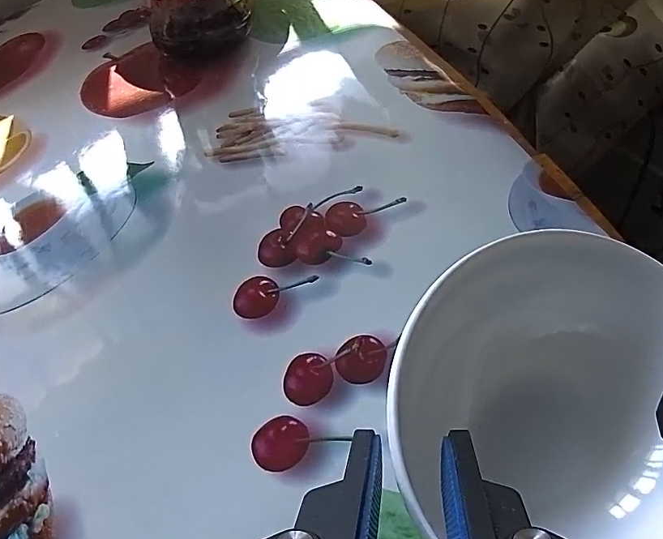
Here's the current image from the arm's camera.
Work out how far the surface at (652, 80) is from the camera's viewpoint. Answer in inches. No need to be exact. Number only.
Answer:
14
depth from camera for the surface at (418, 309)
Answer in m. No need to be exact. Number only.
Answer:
0.12
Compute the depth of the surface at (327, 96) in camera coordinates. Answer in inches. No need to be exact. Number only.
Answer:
10
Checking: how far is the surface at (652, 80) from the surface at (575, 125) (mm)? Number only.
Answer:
87
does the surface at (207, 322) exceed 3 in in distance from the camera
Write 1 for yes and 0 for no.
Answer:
1
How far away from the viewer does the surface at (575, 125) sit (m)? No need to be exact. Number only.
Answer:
0.40
